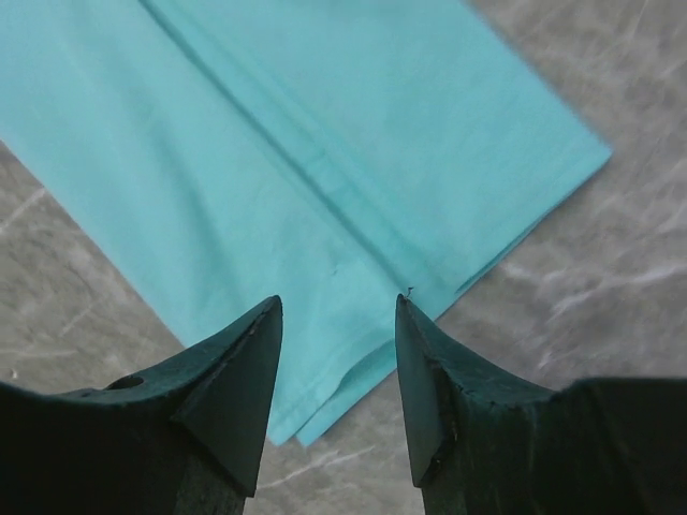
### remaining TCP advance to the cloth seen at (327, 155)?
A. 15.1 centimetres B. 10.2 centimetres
B.

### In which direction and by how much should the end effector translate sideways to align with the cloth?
0.8 centimetres to the left

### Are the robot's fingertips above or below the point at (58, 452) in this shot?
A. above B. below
A.

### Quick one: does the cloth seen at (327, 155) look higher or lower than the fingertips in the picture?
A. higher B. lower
A.

